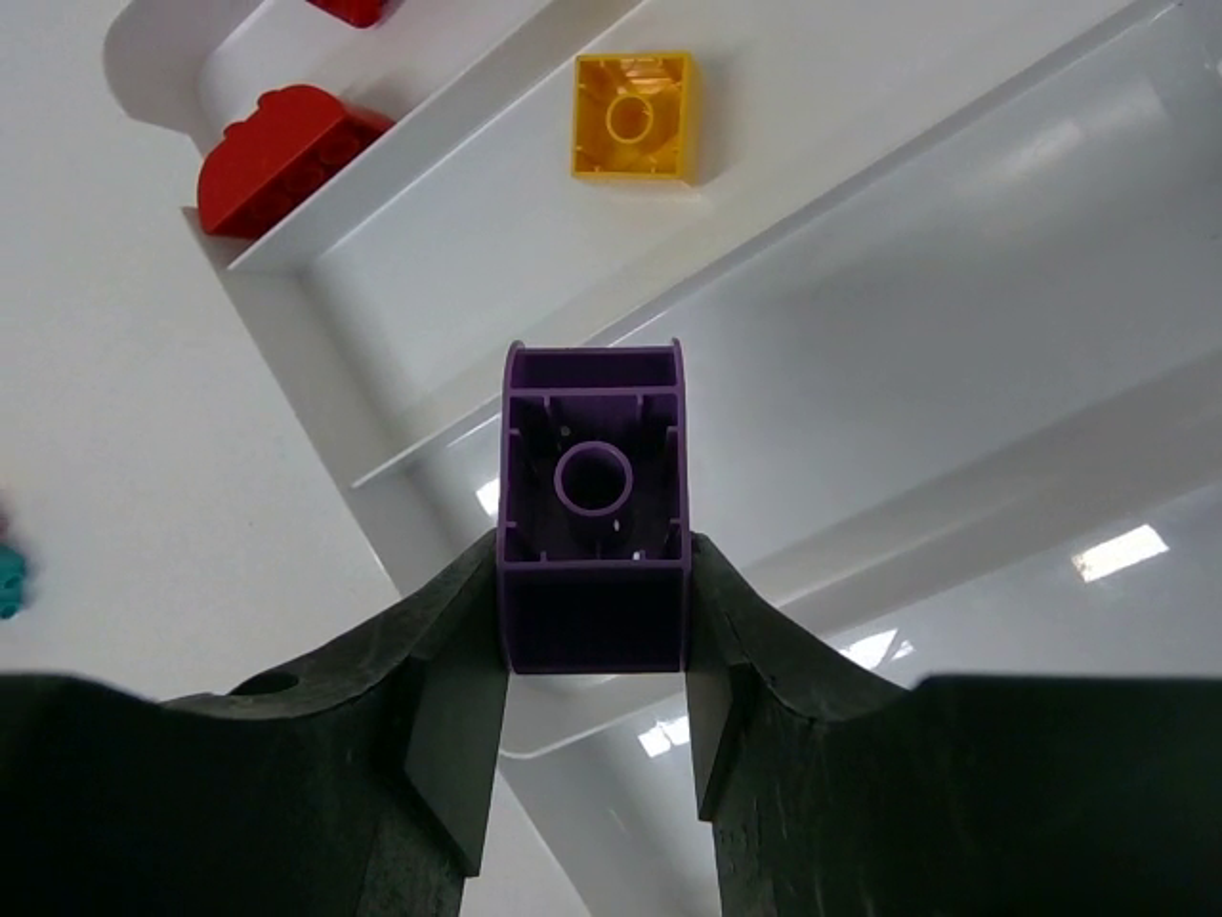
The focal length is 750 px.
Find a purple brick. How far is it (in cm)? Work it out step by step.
Location: (592, 533)
Edges: (594, 348), (594, 671)
Size in the image = 671 - 348 = 323 px
True size ~ 5.7 cm
Depth = focal length * true size / size in the image = 750 * 5.7 / 323 = 13.2 cm
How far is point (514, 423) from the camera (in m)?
0.129
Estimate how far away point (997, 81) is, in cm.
19.4
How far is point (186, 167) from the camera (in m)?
0.273
